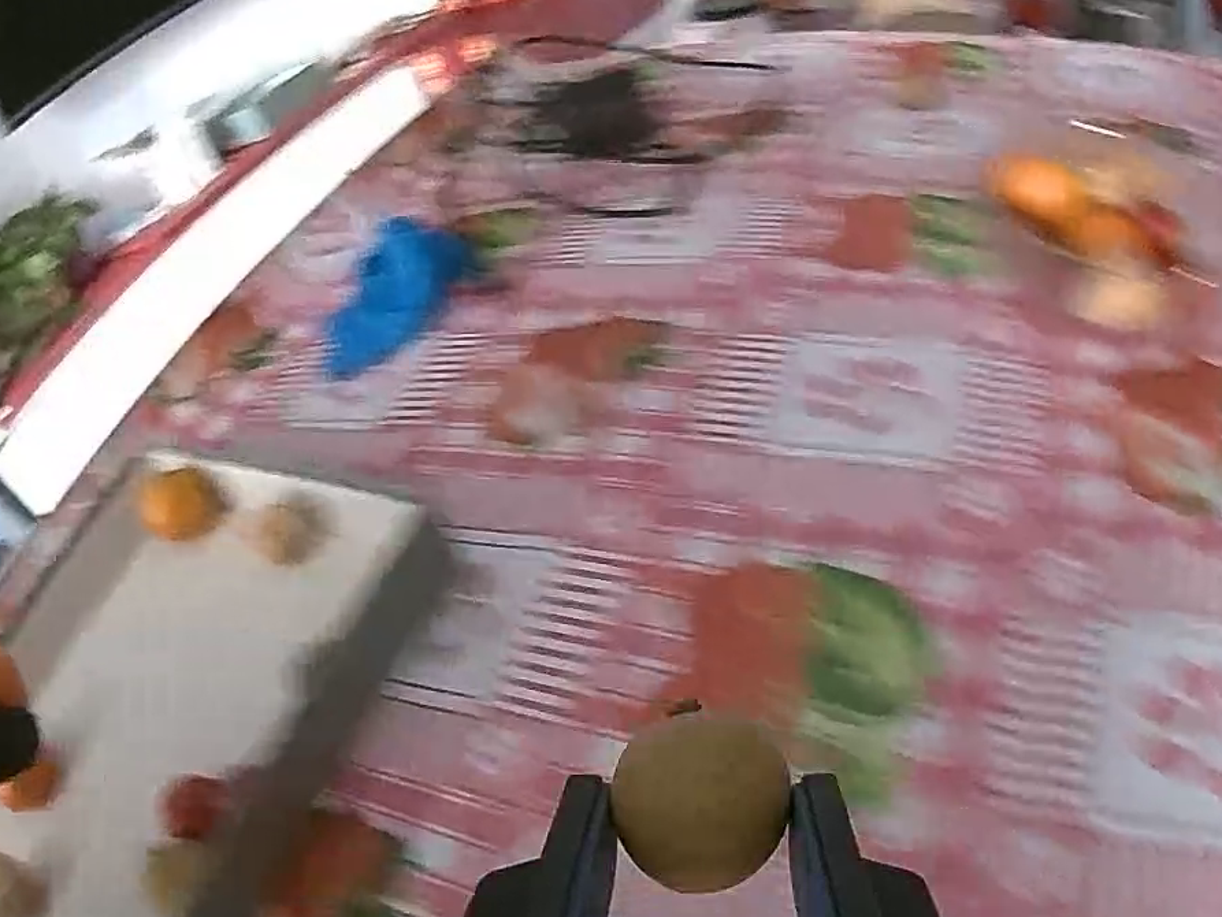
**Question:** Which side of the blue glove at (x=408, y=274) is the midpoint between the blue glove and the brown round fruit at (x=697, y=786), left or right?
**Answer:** right

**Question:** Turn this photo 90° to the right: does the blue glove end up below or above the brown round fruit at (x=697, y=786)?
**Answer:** above

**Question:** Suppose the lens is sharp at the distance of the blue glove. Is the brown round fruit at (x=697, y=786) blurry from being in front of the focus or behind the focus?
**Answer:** in front of the focus

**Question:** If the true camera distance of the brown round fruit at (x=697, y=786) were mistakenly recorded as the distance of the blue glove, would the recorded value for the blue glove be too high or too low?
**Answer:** too low

